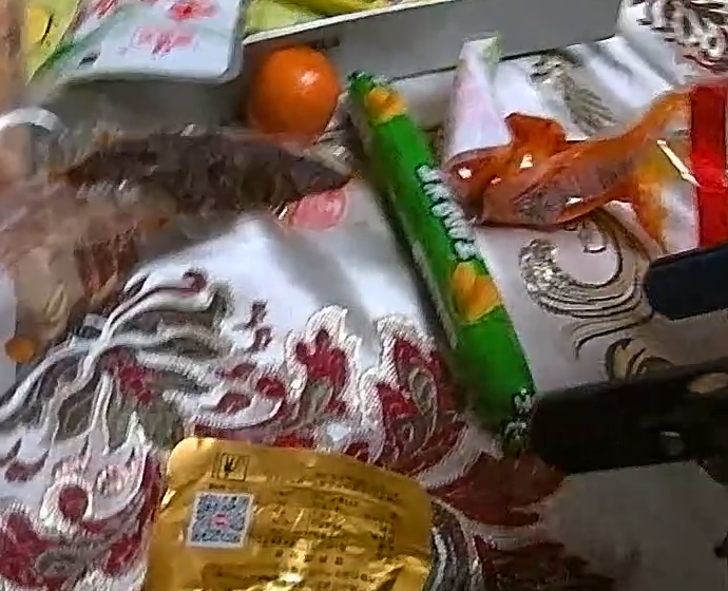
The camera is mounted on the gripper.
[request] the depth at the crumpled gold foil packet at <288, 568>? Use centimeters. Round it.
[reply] It's roughly 15 cm from the lens.
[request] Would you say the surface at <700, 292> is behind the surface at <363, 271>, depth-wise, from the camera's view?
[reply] no
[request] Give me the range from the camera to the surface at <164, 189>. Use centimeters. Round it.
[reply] Its depth is about 20 cm.
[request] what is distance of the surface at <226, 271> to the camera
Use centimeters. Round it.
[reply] Maybe 21 cm.
